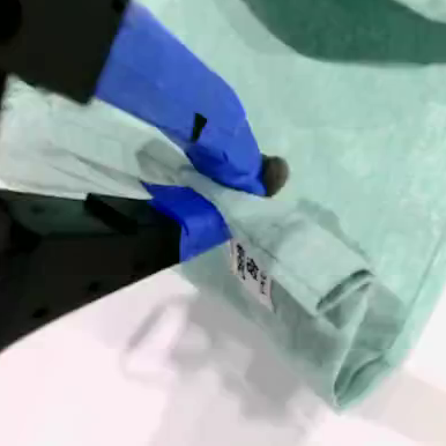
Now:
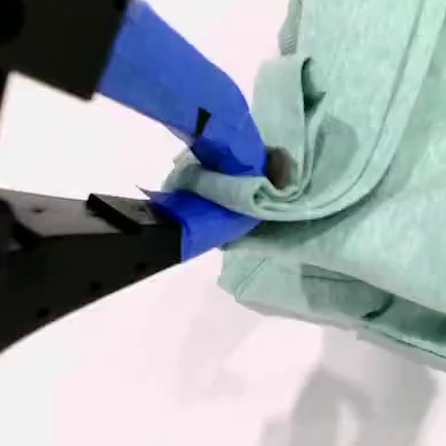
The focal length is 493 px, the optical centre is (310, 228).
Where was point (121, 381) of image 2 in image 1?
out of view
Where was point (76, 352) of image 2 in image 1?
out of view
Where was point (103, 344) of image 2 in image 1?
out of view
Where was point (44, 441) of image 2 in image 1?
out of view
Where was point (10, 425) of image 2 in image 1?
out of view
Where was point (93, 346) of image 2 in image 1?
out of view
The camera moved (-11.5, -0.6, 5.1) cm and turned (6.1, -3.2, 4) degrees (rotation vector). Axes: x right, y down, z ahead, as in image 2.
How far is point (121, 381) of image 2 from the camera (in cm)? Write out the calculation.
Same point in image 1: out of view, so can't triangulate
Depth ≈ 23.4 cm
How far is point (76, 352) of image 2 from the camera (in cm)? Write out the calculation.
Same point in image 1: out of view, so can't triangulate
Depth ≈ 25.4 cm
